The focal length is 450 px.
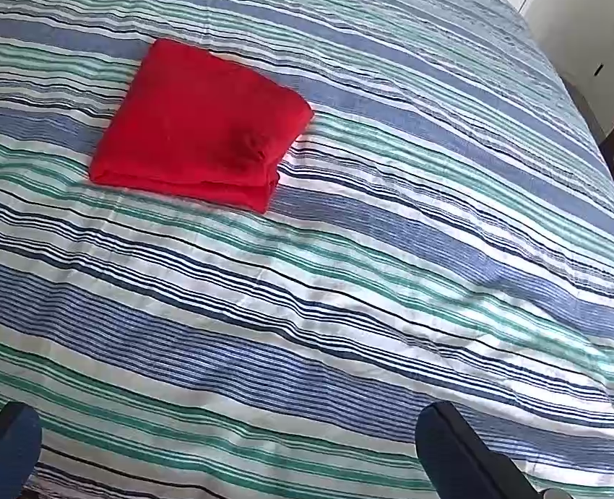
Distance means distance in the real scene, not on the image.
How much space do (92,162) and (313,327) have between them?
25.8cm

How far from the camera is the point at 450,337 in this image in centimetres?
40.8

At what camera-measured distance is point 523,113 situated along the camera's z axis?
2.478 feet

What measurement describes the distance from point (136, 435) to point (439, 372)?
261 millimetres

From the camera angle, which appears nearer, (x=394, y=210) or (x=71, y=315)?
(x=71, y=315)

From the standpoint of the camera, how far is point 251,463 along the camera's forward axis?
273 millimetres

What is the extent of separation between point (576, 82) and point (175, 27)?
263.4 centimetres

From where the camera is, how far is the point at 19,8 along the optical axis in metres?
0.527

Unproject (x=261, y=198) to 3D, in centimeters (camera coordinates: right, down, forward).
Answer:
(-4.3, -4.8, 42.1)

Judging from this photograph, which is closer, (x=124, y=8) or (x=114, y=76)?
(x=114, y=76)

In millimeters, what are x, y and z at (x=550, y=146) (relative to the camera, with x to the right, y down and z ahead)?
(452, -188, 715)

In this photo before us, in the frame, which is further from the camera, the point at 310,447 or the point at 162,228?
the point at 162,228

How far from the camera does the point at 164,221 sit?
1.245 ft

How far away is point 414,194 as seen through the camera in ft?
1.664

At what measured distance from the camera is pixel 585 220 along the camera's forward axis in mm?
622

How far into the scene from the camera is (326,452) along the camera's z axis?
0.972 feet

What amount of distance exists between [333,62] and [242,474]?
0.567m

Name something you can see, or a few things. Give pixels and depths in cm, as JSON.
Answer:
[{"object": "folded red garment", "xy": [198, 126], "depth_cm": 42.9}, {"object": "striped duvet", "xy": [292, 301], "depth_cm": 37.6}]
